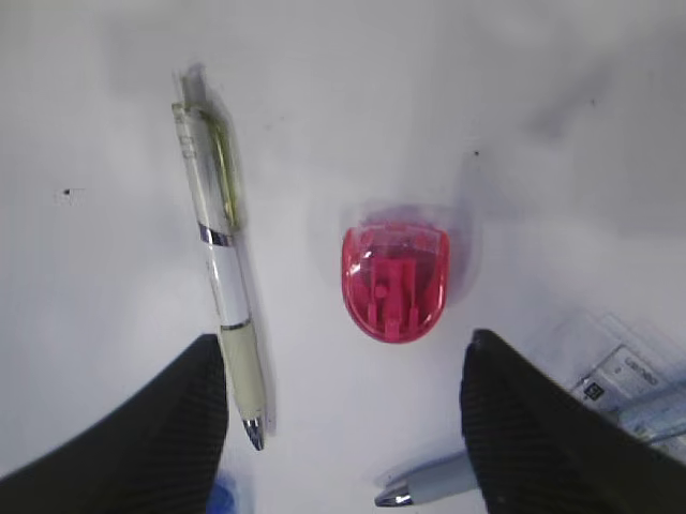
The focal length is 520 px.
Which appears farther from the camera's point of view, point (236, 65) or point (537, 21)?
point (236, 65)

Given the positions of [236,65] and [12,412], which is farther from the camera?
[12,412]

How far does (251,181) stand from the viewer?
197 mm

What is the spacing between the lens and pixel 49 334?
9.22 inches

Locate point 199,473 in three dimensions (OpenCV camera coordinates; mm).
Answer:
(-27, 45, 101)

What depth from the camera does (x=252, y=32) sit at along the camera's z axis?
0.184 meters

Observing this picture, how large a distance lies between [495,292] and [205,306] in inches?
4.48

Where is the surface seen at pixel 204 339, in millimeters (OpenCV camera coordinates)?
(-30, 22, 111)

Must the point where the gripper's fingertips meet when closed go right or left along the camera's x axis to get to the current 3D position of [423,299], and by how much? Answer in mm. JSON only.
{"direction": "right", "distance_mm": 28}

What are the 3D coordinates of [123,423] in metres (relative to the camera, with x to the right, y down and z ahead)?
(-0.034, 0.029, 0.081)

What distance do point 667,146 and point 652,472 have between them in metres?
0.130

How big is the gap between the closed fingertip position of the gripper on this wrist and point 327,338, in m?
0.086

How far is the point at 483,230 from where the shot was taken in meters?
0.184

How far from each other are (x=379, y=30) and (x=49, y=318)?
0.605 feet

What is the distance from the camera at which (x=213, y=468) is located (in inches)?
4.31

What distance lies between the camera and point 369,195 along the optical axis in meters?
0.189

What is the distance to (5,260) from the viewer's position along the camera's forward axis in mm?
230

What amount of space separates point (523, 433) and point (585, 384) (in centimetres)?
11.2

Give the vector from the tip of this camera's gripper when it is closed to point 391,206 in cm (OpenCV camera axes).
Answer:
(1.8, -3.6, 6.7)

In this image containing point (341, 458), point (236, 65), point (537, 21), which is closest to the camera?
point (537, 21)

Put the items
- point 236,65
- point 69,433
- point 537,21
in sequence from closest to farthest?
point 537,21, point 236,65, point 69,433

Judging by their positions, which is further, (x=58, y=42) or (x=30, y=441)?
(x=30, y=441)

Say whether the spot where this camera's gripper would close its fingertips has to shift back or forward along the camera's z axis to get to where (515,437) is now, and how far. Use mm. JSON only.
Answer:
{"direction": "back", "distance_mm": 33}

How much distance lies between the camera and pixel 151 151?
0.665ft

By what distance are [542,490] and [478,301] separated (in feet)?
0.378

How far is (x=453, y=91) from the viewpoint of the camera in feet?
0.574

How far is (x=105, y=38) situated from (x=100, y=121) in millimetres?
31
